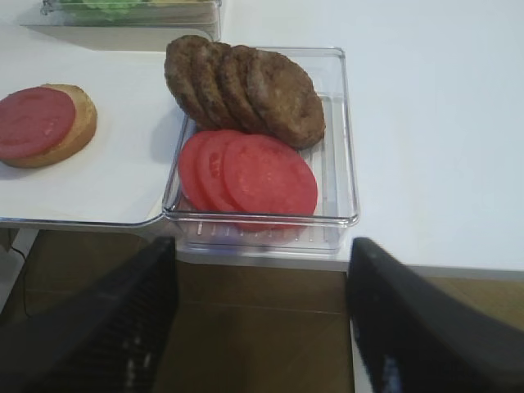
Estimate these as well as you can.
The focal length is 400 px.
- distance, fingertips to the tomato slices at x=250, y=173: 0.18 m
